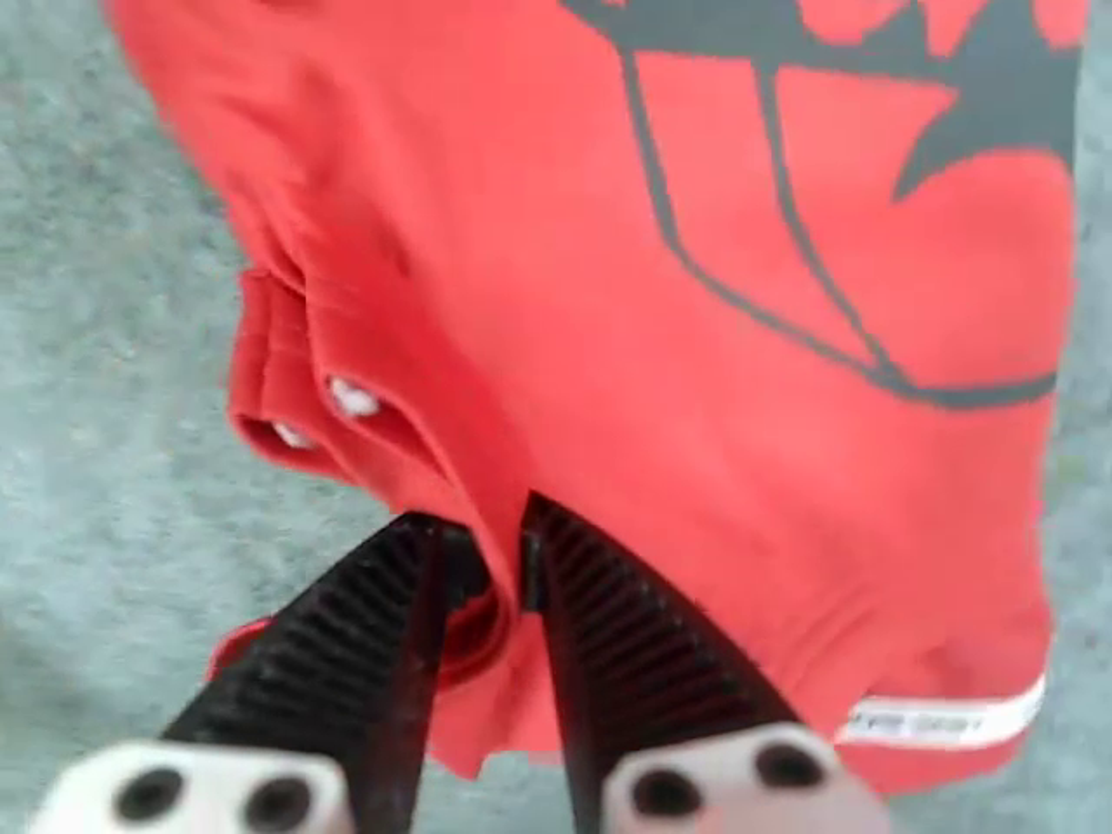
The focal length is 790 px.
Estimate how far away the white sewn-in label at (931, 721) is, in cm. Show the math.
Real size ≈ 3.8 cm
Edge pixels: (840, 733), (1037, 709)
Size in the image = sqrt((1037 - 840)^2 + (733 - 709)^2) = 198 px
Distance from the camera = focal length * real size / size in the image = 790 * 3.8 / 198 = 15.2 cm
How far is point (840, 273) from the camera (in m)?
0.132
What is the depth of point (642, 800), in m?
0.073
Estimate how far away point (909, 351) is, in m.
0.136
